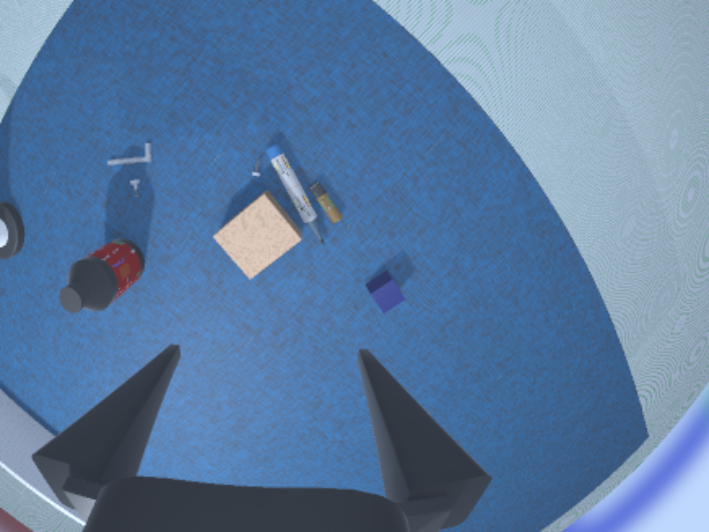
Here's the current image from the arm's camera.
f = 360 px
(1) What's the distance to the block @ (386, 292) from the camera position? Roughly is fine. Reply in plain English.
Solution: About 44 centimetres.
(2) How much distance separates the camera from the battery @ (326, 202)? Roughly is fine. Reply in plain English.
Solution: Somewhere near 41 centimetres.
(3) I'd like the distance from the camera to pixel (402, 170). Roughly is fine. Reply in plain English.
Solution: Looks like 42 centimetres.
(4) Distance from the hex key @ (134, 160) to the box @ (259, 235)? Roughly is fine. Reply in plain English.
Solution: About 19 centimetres apart.
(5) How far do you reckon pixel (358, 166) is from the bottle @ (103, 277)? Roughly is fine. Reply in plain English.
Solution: It comes to 32 centimetres.
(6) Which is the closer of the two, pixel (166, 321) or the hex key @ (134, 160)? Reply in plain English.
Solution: That's the hex key @ (134, 160).
